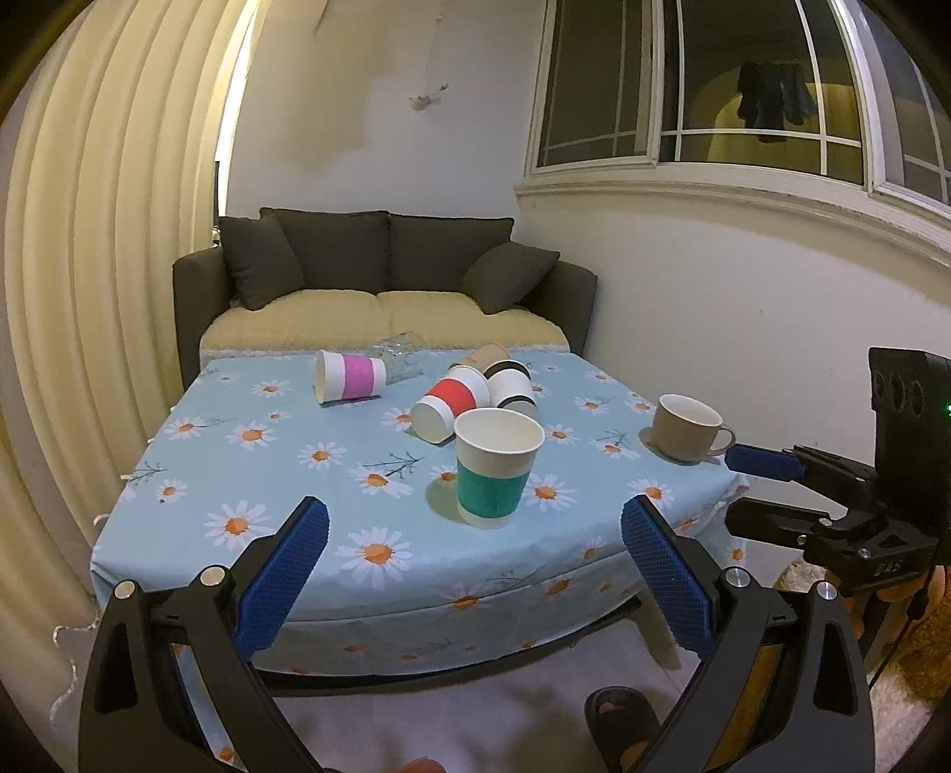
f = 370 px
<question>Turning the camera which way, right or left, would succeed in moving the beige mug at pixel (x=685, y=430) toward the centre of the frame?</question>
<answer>Right</answer>
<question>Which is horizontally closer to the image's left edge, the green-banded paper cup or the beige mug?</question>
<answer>The green-banded paper cup</answer>
